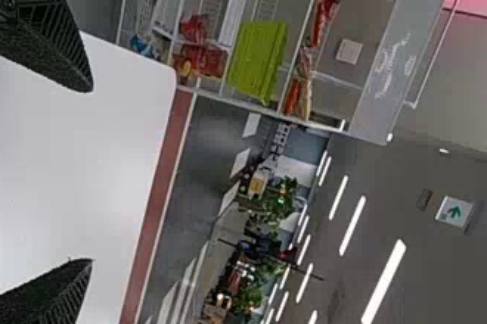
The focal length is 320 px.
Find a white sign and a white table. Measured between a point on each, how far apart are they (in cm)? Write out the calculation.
White sign: at (450, 212), depth ≈ 277.4 cm
White table: at (56, 170), depth ≈ 32.7 cm
Difference in the image plane ≈ 220.4 cm
Depth difference = 277.4 − 32.7 = 244.7 cm
Straight-line distance = √(difference in the image plane² + depth difference²) = √(220.4² + 244.7²) = 329.3 cm
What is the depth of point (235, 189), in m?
8.144
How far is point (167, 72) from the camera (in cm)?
49.9
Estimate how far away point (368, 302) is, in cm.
443.8
